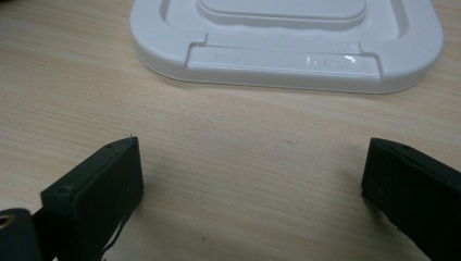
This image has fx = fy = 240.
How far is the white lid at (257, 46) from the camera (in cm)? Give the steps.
Real span ≈ 15.6 cm
Edge pixels: (135, 46), (441, 46)
Apparent span = 441 - 135 = 306 px
Distance from the camera = focal length · real span / apparent span = 240 · 15.6 / 306 = 12.2 cm
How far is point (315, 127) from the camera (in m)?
0.111
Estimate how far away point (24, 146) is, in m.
0.107
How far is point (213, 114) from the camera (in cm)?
11.4
